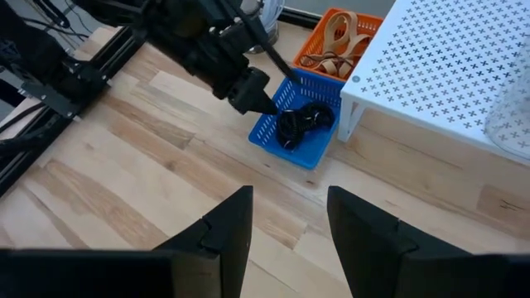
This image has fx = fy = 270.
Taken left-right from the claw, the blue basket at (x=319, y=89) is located 8.1 cm right.
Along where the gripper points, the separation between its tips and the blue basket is 37.4 cm.
